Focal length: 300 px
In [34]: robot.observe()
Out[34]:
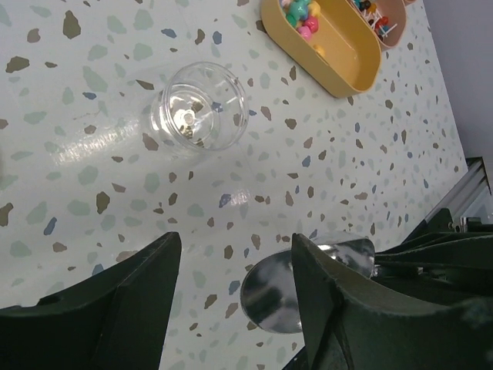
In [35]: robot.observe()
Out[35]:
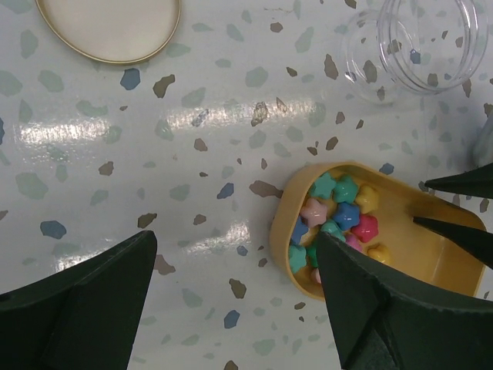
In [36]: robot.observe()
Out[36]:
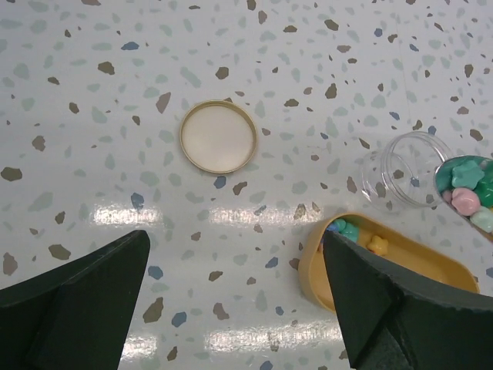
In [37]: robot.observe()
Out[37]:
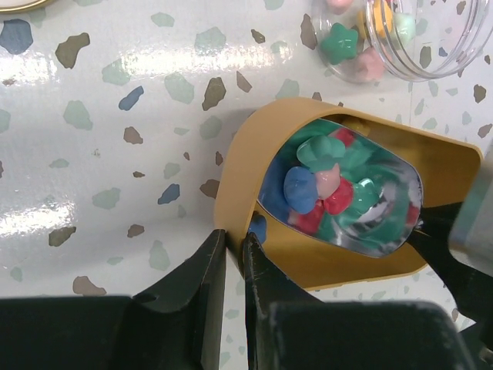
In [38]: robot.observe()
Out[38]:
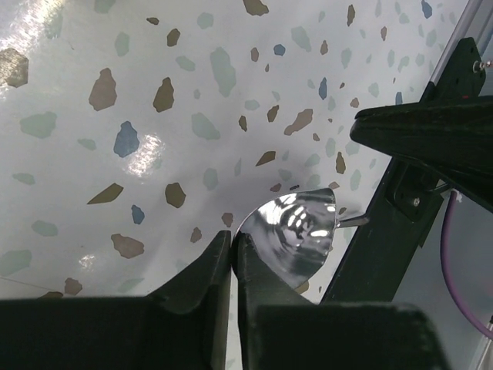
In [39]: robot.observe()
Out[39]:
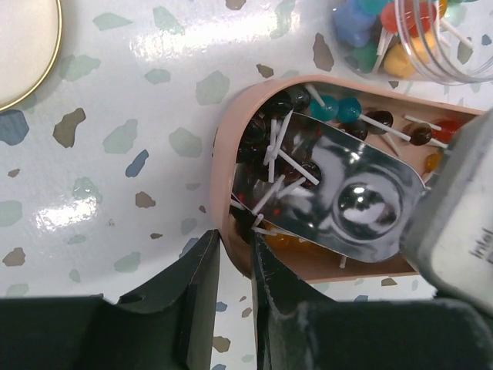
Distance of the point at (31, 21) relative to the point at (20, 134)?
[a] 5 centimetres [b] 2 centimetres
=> [a]
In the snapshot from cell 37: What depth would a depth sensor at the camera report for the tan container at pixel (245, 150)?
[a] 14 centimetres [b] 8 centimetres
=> [a]
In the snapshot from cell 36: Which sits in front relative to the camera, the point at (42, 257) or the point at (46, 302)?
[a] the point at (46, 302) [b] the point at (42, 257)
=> [a]
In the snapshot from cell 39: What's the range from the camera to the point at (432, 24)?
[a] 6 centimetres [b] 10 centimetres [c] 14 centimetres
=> [c]
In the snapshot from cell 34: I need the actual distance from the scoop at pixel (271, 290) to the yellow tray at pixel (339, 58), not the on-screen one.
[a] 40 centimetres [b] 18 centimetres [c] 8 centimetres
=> [a]
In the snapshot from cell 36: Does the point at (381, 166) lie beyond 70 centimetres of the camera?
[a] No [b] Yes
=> [a]
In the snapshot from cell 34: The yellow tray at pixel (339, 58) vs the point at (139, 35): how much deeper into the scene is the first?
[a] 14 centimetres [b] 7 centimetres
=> [a]
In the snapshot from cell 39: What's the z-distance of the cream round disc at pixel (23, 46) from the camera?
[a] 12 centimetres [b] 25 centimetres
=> [a]
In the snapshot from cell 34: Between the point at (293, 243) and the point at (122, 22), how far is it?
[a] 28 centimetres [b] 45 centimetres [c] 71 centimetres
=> [a]
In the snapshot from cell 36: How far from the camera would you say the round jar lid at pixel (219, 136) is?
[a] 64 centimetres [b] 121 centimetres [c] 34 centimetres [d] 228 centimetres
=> [c]
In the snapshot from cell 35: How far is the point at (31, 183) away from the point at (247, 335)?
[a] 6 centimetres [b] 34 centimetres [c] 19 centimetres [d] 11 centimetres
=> [c]
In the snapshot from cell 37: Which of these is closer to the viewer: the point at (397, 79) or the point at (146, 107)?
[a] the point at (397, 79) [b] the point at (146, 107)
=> [b]
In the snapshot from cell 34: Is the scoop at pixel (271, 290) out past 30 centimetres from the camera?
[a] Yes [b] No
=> [b]
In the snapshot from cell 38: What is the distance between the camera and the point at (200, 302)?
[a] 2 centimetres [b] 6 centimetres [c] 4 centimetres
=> [b]
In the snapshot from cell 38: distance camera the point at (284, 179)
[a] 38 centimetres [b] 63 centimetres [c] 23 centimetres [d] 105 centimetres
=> [c]
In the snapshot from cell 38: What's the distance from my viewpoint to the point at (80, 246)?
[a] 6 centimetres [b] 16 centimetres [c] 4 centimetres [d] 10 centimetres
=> [b]
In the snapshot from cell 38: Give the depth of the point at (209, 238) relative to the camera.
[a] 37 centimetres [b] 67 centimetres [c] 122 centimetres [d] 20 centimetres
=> [d]
